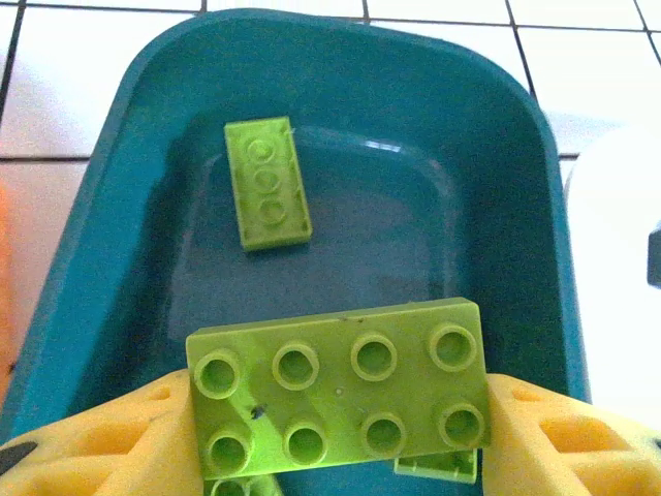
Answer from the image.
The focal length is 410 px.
Q1. Depth reading at pixel <617, 50>? Round it.
A1. 27 centimeters

Q2. is the dark teal tub at <310, 47> closer than 7.1 centimeters to the camera
A2. no

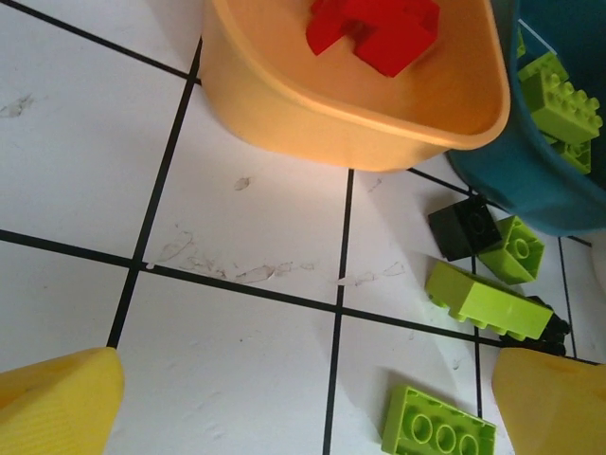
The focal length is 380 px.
Q3. Depth reading at the flat green brick at <437, 427>? Round it.
A3. 18 centimeters

Q4. is pixel <113, 154> closer than 30 centimeters to the camera
A4. yes

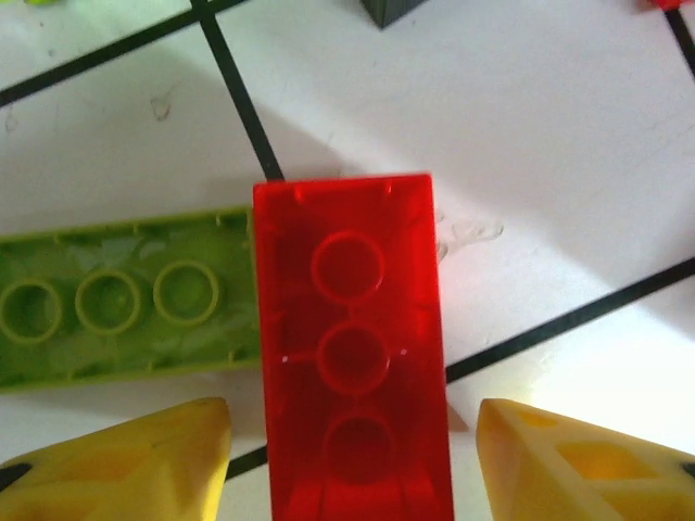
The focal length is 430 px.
Q5. Depth reading at the red brick at <353, 347>? Round it.
A5. 8 centimeters

Q6. is pixel <690, 218> closer than 20 centimeters to the camera
A6. yes

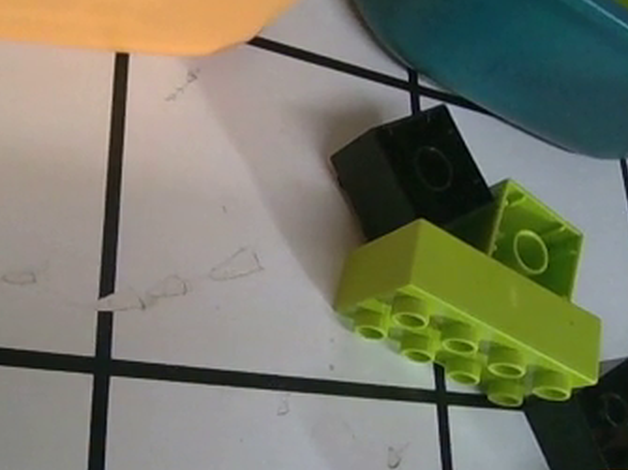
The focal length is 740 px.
Q7. Depth reading at the green brick at <467, 302>? Round it.
A7. 19 centimeters

Q8. is pixel <276, 384> closer than 40 centimeters to the camera
A8. yes

